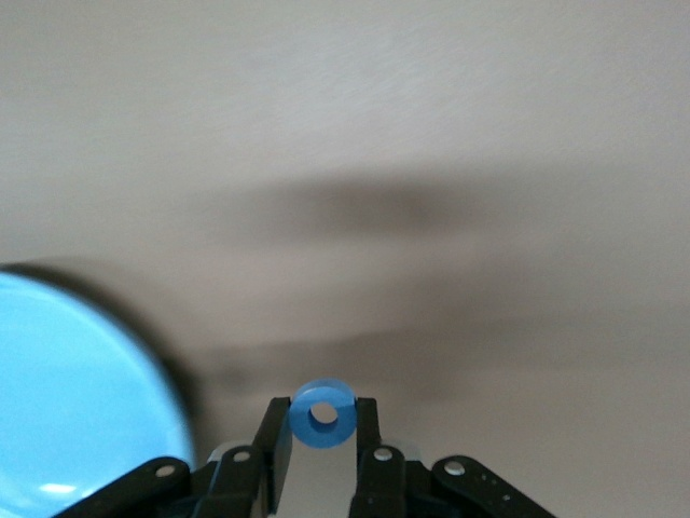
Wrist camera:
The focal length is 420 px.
Operator: Distance of the blue plate at pixel x=76, y=399 from the lens in mm? Answer in JSON.
Robot: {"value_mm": 237}
Operator: So how far away from us is the spot at pixel x=59, y=335 in this picture in mm? Answer in JSON.
Robot: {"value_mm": 227}
Operator: Depth to the spot at pixel x=537, y=205, please. I need it in mm. Answer in JSON.
Robot: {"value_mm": 195}
Operator: For this image, determine the depth of the spot at pixel x=666, y=36. I need it in mm. Answer in JSON.
Robot: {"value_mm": 173}
Operator: Between the spot at pixel x=658, y=110 and the spot at pixel x=146, y=268, which is nearer the lens? Answer in JSON.
Robot: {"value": "spot at pixel x=658, y=110"}
Operator: Camera distance of the spot at pixel x=333, y=41 in mm? Answer in JSON.
Robot: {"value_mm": 182}
Operator: How far is the spot at pixel x=33, y=422 from where the picture was taken in mm? Answer in JSON.
Robot: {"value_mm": 243}
